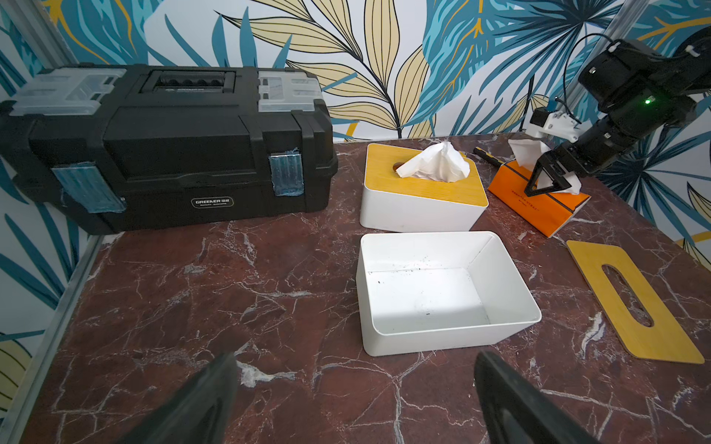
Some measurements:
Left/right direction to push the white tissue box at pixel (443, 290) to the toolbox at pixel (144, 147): left.
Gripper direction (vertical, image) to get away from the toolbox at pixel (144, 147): down.
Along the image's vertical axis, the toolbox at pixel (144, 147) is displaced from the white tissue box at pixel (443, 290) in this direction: up.
